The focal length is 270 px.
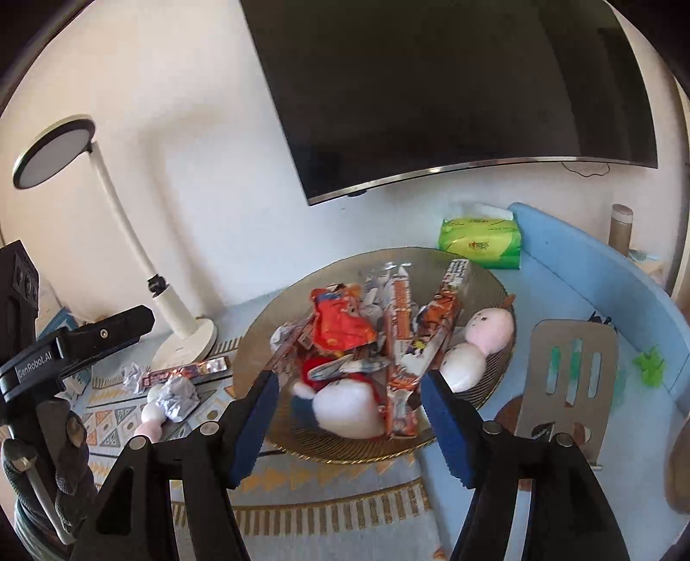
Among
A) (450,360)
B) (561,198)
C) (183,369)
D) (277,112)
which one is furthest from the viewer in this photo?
(561,198)

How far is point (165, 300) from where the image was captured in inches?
15.81

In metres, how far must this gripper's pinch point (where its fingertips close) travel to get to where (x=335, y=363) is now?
0.090

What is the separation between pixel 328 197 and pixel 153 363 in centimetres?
44.0

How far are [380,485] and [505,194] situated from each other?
53.0 cm

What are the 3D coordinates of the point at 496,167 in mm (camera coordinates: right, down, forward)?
(283, -264, 401)

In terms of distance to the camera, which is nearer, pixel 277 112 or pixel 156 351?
pixel 277 112

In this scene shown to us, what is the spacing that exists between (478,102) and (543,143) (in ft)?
0.446

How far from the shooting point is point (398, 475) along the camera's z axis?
0.605ft

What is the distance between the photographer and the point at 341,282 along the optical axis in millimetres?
362

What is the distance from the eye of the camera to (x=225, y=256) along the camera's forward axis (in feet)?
1.517

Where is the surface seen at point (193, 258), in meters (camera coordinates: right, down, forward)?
(-0.303, -0.093, 0.455)

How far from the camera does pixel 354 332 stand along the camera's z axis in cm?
23.6

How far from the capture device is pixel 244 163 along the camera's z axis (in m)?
0.374

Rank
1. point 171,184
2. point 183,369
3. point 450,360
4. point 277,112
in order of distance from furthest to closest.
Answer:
point 171,184 > point 183,369 > point 277,112 > point 450,360

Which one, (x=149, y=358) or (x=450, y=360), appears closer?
(x=450, y=360)

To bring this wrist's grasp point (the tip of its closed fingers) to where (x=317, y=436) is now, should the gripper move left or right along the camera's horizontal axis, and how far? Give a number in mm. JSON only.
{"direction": "left", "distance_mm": 25}

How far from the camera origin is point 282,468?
8.46 inches

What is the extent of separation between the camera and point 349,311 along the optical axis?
0.811 ft

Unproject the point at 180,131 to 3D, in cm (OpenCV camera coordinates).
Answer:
(-28.9, -30.2, 31.9)

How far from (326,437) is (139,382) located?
37.3cm

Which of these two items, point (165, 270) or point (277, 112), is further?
point (165, 270)

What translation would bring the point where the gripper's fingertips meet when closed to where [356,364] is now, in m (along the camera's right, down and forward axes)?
(0.006, 0.011, 0.084)

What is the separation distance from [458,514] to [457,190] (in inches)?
18.97

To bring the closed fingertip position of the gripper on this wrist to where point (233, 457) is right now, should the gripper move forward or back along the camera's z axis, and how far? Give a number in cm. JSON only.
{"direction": "back", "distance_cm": 6.8}

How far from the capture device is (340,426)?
0.636 ft

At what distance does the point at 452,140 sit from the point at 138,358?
29.15 inches
